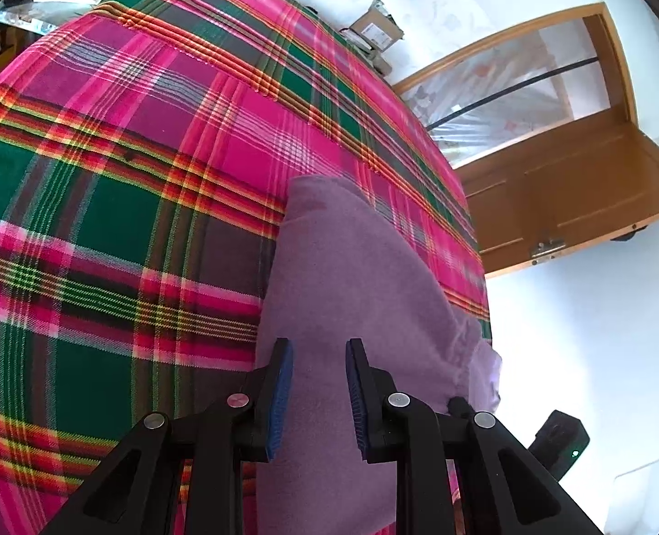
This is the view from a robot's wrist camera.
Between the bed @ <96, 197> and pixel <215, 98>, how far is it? 10.9cm
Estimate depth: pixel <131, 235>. 10.2cm
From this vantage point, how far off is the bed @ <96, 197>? 9.1cm
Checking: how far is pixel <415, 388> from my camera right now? 19.1cm
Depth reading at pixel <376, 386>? 8.9cm
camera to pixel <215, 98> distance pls 15.5cm
